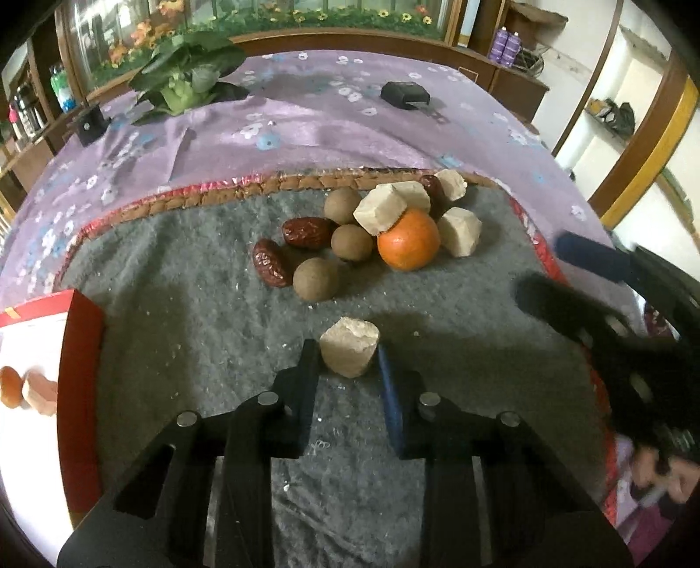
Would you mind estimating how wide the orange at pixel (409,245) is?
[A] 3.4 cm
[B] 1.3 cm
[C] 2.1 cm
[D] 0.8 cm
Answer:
A
